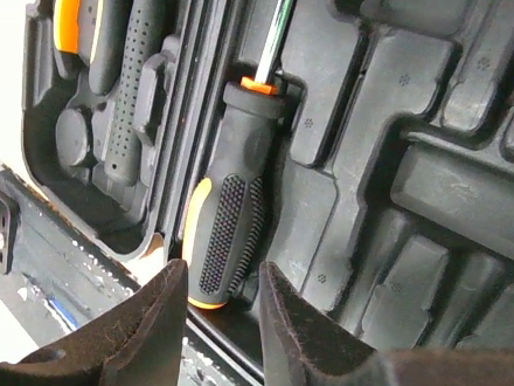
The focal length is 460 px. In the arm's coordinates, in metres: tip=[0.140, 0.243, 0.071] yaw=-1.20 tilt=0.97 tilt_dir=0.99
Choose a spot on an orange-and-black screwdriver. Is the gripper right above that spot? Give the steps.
Orange-and-black screwdriver: at (226, 216)
Spot straight below the gripper: (290, 253)
Gap right in the picture ≈ -0.022 m
Gap up in the picture ≈ 0.014 m
Picture right, in the arm's axes = (cos(yaw), sin(yaw)) = (cos(-1.20), sin(-1.20)) = (0.362, -0.932)
Picture up, in the arm's axes = (-sin(yaw), cos(yaw)) = (0.932, 0.362)
Move = gap right × picture right + gap up × picture up = -0.022 × (0.362, -0.932) + 0.014 × (0.932, 0.362) = (0.005, 0.026) m
Target = tip + move = (0.140, 0.243) + (0.005, 0.026) = (0.145, 0.269) m
Length of the move = √(0.005² + 0.026²) = 0.026 m
Lined up (within 0.02 m)? 0.026 ≥ 0.02, so no
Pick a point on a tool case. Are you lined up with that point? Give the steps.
Tool case: at (444, 166)
Spot straight below the gripper: (290, 253)
Gap right in the picture ≈ 0.054 m
Gap up in the picture ≈ 0.035 m
Picture right, in the arm's axes = (cos(yaw), sin(yaw)) = (cos(-1.20), sin(-1.20)) = (0.362, -0.932)
Picture up, in the arm's axes = (-sin(yaw), cos(yaw)) = (0.932, 0.362)
Move = gap right × picture right + gap up × picture up = 0.054 × (0.362, -0.932) + 0.035 × (0.932, 0.362) = (0.052, -0.038) m
Target = tip + move = (0.140, 0.243) + (0.052, -0.038) = (0.192, 0.205) m
Length of the move = √(0.052² + (-0.038)²) = 0.064 m
Lined up (within 0.02 m)? 0.064 ≥ 0.02, so no
